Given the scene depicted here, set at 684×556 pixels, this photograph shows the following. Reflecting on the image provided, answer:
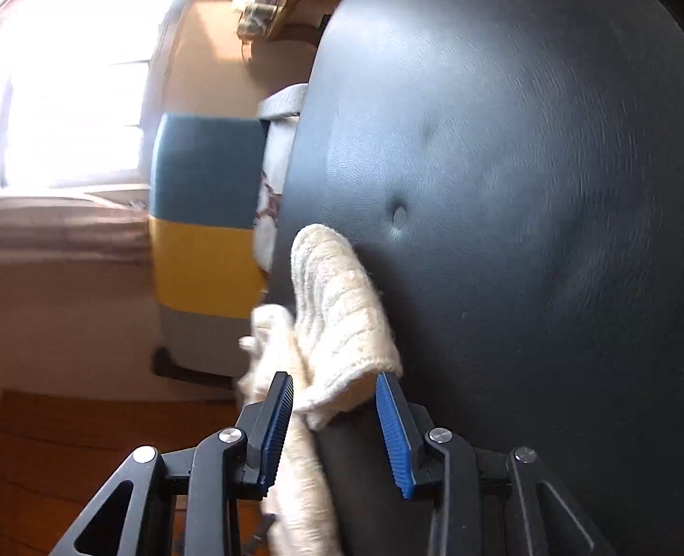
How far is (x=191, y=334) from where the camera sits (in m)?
1.170

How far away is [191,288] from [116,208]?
0.490m

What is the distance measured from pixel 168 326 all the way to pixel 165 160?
72.5 centimetres

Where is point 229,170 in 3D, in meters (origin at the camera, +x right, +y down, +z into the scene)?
(-0.369, -0.365, 0.887)

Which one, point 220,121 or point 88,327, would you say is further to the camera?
point 88,327

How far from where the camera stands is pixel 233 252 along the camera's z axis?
101.9cm

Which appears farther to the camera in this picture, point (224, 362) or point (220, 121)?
point (224, 362)

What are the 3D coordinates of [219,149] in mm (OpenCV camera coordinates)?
(-402, -433, 851)

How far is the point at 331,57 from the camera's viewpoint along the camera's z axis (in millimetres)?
261

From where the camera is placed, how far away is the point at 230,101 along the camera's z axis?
1001 mm

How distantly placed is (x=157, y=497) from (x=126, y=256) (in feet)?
4.359

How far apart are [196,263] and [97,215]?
1.665ft

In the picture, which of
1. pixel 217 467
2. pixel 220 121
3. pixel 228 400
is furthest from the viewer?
pixel 228 400

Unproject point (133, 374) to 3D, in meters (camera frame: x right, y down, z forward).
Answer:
(-1.263, 0.560, 1.383)

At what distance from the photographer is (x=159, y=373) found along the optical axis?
1309 mm

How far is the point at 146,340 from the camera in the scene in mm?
1329

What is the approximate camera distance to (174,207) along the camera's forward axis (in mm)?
904

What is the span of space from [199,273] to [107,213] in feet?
1.631

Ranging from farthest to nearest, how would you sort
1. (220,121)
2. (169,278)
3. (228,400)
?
(228,400), (169,278), (220,121)

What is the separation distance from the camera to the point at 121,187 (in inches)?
38.35

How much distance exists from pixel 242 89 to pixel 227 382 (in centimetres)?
141.0

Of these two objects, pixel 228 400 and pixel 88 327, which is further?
pixel 228 400

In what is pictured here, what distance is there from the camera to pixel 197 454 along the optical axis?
0.198ft
